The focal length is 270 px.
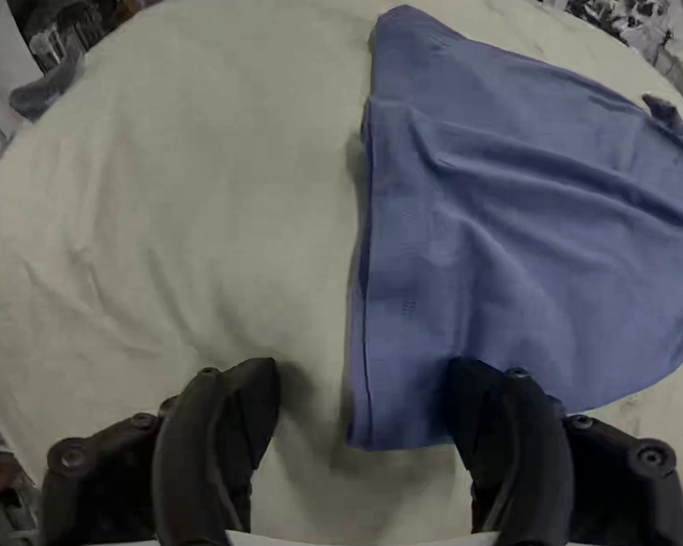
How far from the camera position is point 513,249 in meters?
0.16

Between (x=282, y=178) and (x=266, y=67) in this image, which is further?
(x=266, y=67)

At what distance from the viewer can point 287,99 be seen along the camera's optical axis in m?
0.15

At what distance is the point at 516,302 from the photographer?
152 millimetres

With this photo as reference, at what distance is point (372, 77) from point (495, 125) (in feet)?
0.32

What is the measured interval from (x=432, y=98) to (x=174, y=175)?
7.23 inches

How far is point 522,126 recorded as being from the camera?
14.5cm

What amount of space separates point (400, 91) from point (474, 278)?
5.44 inches

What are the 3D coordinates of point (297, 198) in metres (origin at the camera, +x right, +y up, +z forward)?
(-0.024, 0.039, 0.138)

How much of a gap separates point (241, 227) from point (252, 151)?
4.8 cm

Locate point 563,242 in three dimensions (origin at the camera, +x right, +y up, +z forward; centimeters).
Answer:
(17.2, 1.9, 15.9)

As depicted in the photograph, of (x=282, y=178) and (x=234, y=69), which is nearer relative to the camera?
(x=282, y=178)

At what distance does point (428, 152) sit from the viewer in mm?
157

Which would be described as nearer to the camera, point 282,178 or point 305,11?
point 282,178

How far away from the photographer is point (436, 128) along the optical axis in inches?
6.20

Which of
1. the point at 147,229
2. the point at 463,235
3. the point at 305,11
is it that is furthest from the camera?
the point at 305,11

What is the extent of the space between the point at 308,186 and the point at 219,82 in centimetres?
13.4

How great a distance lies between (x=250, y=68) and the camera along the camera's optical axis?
6.53 inches

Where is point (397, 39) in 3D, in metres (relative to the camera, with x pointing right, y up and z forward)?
(0.044, 0.193, 0.160)

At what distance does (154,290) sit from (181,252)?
27 mm

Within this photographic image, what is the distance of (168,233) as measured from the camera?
129 millimetres

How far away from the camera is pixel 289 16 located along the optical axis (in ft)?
0.66

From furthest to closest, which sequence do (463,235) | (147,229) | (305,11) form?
(305,11) > (463,235) > (147,229)
